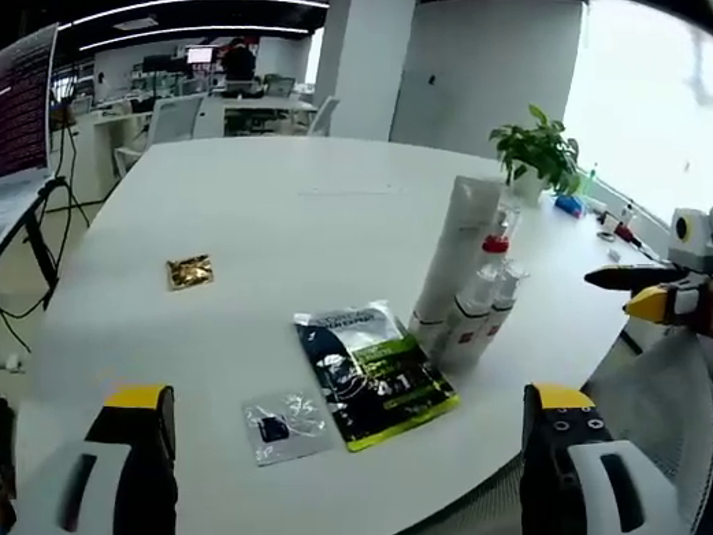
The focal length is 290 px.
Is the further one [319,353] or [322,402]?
[319,353]

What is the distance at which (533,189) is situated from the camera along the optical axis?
923mm

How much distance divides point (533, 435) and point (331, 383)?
0.683 feet

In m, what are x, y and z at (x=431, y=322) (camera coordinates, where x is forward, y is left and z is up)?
(0.291, -0.078, -0.057)

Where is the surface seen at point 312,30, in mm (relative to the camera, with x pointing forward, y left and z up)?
(4562, 900, 4996)

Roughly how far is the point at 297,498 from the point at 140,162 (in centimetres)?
93.5

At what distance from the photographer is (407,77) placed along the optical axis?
3.54m

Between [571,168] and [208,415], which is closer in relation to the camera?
[208,415]

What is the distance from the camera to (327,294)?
14.07 inches

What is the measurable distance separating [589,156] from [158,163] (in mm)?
2872

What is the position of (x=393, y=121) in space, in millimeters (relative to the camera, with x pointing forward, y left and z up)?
(3960, -569, 2205)

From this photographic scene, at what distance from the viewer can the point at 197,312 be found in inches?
11.46

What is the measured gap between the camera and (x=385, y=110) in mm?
3099

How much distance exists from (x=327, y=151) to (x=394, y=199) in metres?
0.40

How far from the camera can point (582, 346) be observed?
34.1cm

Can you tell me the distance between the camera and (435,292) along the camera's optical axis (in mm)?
275

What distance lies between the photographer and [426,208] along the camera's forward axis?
2.116ft

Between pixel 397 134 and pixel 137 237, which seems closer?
pixel 137 237

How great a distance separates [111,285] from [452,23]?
13.694 feet

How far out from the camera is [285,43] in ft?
15.00

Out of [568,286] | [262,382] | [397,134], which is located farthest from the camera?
[397,134]

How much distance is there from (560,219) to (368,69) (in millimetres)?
2826

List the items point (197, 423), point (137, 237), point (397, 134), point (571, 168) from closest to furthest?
1. point (197, 423)
2. point (137, 237)
3. point (571, 168)
4. point (397, 134)
